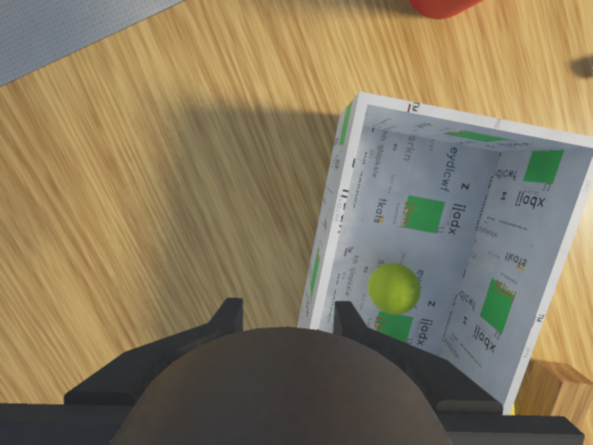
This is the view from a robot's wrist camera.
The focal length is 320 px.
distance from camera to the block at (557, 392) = 26.0 cm.
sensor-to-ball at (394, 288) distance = 23.3 cm.
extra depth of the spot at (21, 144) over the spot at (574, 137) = 8.7 cm.
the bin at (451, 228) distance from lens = 26.2 cm.
